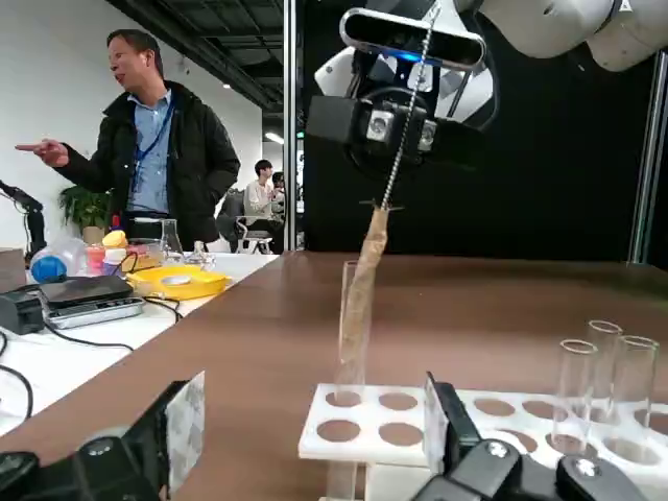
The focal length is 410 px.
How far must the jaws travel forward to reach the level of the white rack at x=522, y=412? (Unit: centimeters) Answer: 7.2
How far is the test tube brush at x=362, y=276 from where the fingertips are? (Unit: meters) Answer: 0.089
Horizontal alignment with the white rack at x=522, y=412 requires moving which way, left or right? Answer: right
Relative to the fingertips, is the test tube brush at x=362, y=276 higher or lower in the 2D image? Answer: higher
